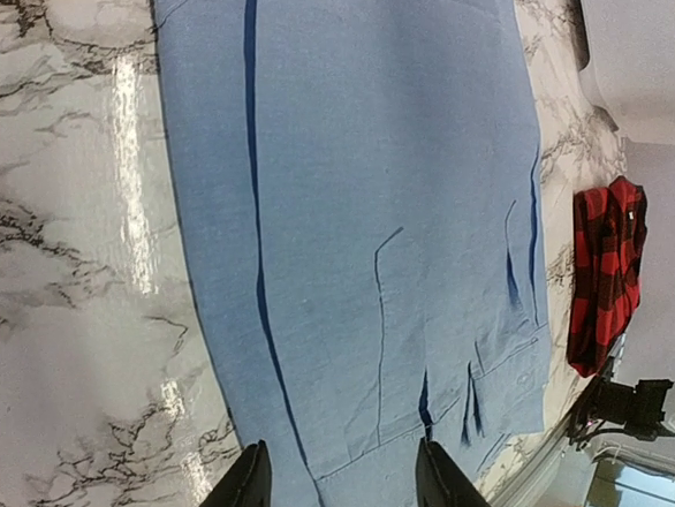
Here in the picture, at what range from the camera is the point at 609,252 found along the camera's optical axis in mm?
322

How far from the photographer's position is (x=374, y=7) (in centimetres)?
16.8

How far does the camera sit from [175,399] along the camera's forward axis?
0.426 feet

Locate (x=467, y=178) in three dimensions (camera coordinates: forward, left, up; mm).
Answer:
(216, -76, 44)

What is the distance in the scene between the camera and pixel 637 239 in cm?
41.0

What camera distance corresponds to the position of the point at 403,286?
0.626 ft

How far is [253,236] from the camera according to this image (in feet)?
0.461

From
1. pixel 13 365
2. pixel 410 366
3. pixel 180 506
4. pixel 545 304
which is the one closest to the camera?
pixel 13 365

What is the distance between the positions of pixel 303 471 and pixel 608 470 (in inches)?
118.36

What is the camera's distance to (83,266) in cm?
10.8

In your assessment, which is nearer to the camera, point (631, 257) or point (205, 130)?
point (205, 130)

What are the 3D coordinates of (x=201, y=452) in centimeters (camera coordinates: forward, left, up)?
(13.6, 5.5, -8.0)

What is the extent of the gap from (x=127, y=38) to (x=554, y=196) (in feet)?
1.117

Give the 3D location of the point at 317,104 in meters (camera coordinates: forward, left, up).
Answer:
(0.154, 0.008, 0.062)

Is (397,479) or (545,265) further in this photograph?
(545,265)

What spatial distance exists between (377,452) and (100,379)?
0.144m

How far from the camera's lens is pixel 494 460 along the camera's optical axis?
291 millimetres

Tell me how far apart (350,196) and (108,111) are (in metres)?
0.104

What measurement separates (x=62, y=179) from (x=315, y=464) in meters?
0.160

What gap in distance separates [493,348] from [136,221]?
0.231 meters

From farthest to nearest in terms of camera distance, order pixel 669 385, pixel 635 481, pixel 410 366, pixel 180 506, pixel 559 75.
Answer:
pixel 635 481 > pixel 669 385 > pixel 559 75 > pixel 410 366 > pixel 180 506

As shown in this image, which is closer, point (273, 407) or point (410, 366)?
point (273, 407)

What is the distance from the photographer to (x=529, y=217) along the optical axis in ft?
0.870
